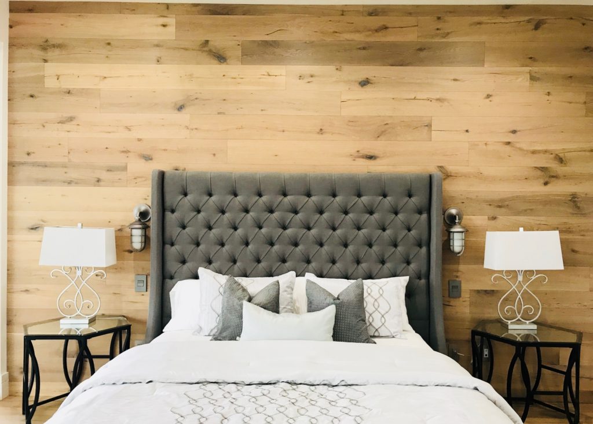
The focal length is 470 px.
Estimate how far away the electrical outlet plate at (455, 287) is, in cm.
305.1
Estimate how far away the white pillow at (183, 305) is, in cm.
277.5
